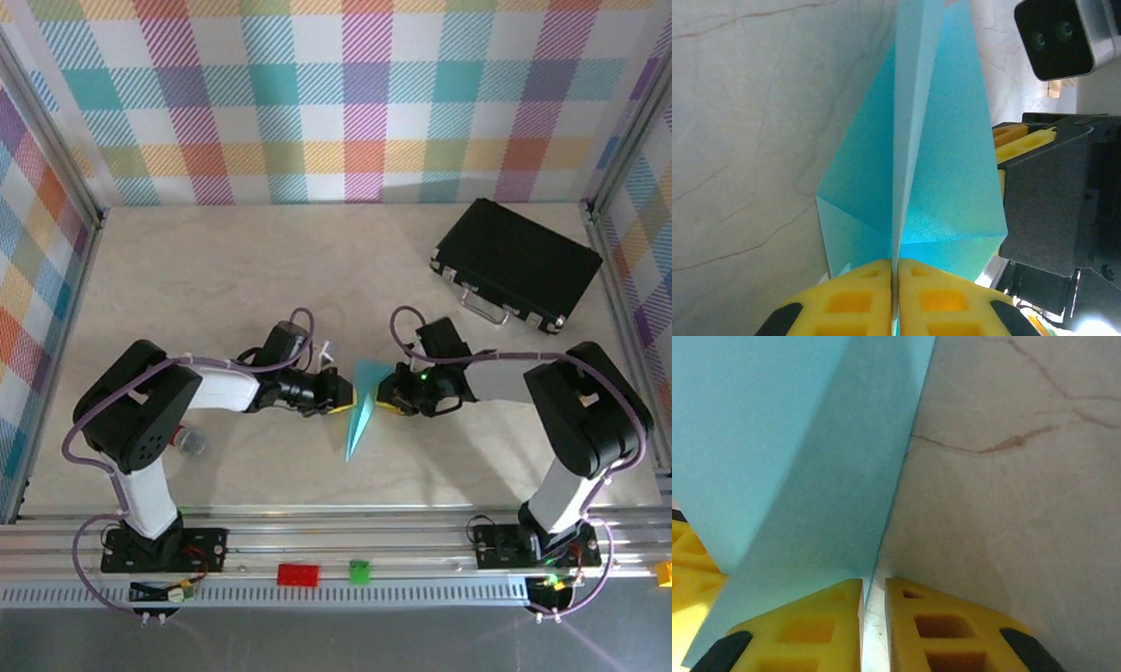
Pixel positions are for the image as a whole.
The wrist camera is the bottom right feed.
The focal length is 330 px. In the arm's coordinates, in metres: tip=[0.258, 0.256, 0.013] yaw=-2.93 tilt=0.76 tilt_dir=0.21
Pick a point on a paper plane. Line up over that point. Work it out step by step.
Paper plane: pixel (773, 438)
Spot straight below the gripper: (883, 588)
Error right in the picture ≈ -0.015 m
Error up in the picture ≈ 0.047 m
Picture right, in the arm's axes = (cos(yaw), sin(yaw)) = (cos(-2.93), sin(-2.93)) = (-0.978, -0.210)
Picture up, in the arm's axes = (-sin(yaw), cos(yaw)) = (0.210, -0.978)
Move = error right * picture right + error up * picture up = -0.015 * (-0.978, -0.210) + 0.047 * (0.210, -0.978) = (0.025, -0.043) m
Target = tip + move = (0.258, 0.256) + (0.025, -0.043) = (0.283, 0.213) m
Length of the move = sqrt(0.025^2 + (-0.043)^2) = 0.050 m
Lined up to begin with (within 0.02 m)? 0.050 >= 0.02, so no
